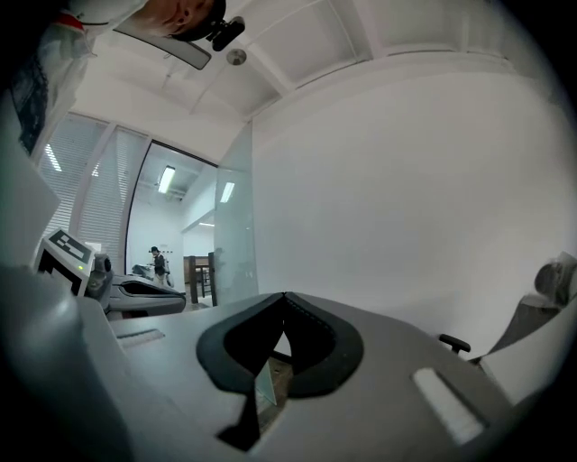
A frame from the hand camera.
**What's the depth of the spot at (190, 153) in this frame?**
1212 millimeters

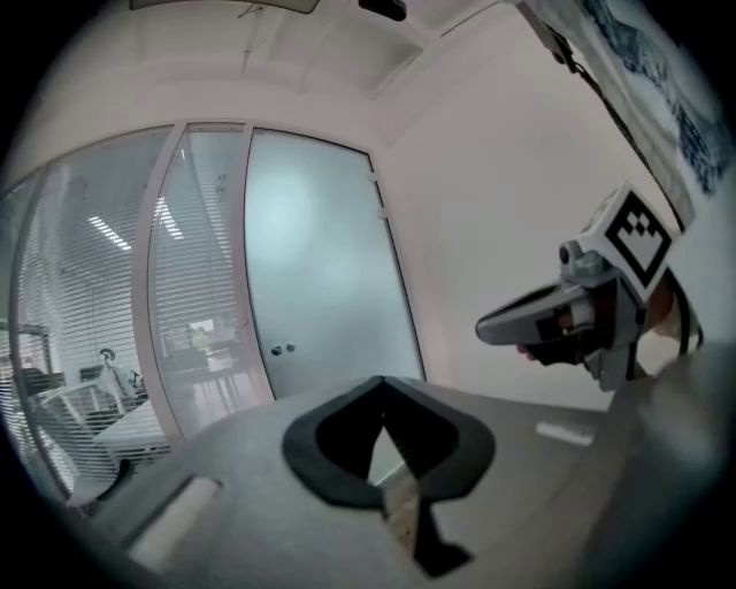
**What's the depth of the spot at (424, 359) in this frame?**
998 millimeters

